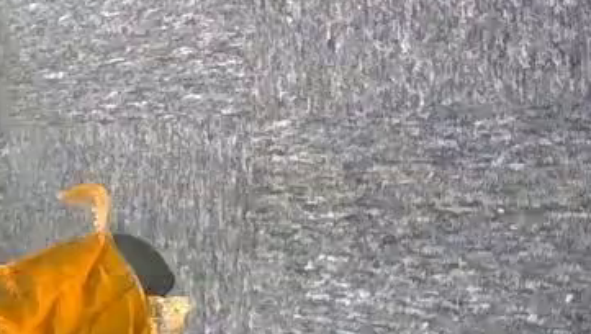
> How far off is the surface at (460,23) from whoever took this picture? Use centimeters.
58.8 cm
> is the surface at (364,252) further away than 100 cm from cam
Nope
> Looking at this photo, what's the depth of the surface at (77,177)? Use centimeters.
88.6 cm
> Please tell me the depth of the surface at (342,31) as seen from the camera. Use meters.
0.651 m
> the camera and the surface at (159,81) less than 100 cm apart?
Yep
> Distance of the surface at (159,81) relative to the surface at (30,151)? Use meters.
0.277 m
